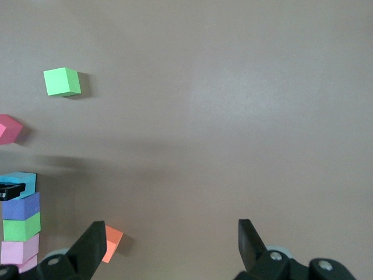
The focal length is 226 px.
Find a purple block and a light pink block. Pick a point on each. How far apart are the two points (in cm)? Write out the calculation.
Purple block: pixel (21, 206), depth ≈ 59.6 cm
Light pink block: pixel (19, 249), depth ≈ 60.9 cm
Offset across the image ≈ 12.2 cm
Depth offset = 60.9 - 59.6 = 1.3 cm
Total distance = √(offset across the image² + depth offset²) = √(12.2² + 1.3²) = 12.3 cm
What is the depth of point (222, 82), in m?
0.602
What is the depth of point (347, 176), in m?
0.614
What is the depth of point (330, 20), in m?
0.570
